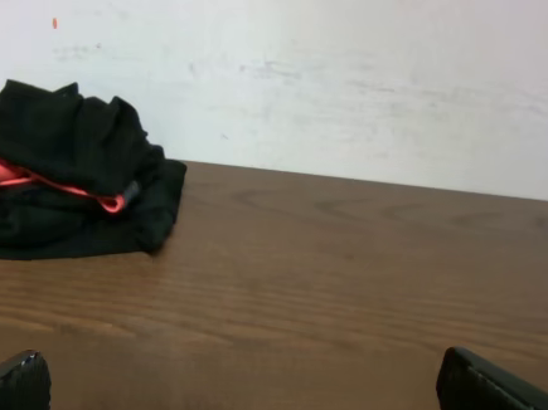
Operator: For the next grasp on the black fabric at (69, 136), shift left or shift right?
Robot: left
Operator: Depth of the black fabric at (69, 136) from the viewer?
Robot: 37.0 cm
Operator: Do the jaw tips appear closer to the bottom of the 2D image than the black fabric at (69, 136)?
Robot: yes
